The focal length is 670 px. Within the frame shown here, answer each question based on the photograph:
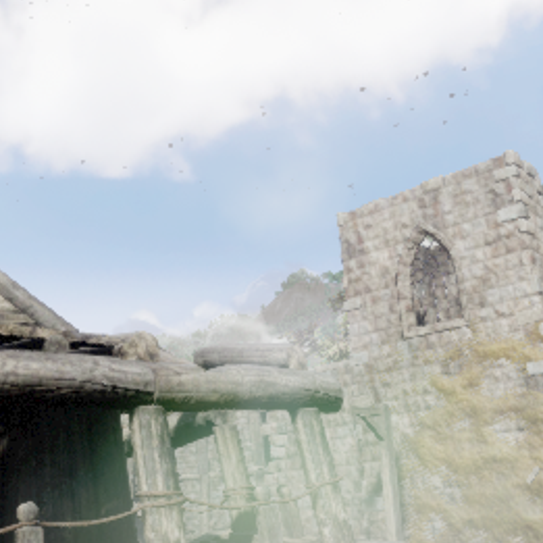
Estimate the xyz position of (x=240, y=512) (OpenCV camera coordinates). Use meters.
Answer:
(-0.46, 3.75, 10.35)

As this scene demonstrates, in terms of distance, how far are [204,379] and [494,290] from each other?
1187cm

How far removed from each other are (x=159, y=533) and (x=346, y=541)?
8.41ft

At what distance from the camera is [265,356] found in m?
9.66

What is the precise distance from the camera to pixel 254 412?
29399mm

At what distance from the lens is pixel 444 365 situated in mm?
18323

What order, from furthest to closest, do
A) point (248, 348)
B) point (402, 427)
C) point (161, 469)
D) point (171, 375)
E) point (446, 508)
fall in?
point (402, 427) → point (446, 508) → point (248, 348) → point (171, 375) → point (161, 469)

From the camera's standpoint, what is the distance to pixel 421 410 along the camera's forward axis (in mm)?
18567

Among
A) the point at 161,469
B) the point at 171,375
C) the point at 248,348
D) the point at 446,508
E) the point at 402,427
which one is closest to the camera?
the point at 161,469

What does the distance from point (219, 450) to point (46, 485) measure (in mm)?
2884

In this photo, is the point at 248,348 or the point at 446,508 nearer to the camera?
the point at 248,348

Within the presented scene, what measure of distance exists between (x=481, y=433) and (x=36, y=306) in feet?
40.3

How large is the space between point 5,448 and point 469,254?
12.6 meters

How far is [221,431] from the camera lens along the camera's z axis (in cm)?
1079

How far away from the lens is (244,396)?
8390 millimetres

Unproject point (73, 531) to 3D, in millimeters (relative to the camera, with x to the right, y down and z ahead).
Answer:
(-2534, 3374, 8699)

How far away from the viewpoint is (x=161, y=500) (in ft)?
23.7

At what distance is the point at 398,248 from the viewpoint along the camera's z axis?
2010 centimetres

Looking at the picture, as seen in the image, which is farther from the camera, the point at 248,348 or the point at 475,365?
the point at 475,365

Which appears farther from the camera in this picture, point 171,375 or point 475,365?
point 475,365

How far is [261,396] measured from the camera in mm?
8548

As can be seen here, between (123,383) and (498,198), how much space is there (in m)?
13.7

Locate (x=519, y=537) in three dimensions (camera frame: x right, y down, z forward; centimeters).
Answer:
(609, 654, 1615)
